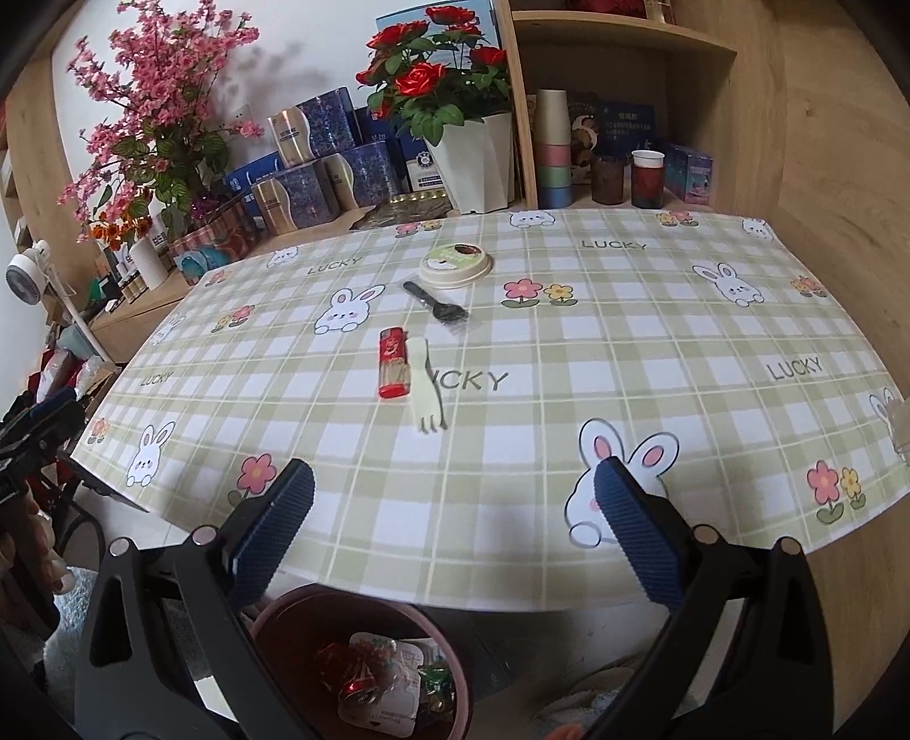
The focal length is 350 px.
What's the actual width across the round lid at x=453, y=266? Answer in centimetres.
8.6 cm
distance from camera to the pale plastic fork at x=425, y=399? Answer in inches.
11.0 in
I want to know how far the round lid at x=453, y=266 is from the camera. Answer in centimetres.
39.5 cm
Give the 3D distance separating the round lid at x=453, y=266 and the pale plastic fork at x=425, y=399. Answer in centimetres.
18.3 cm
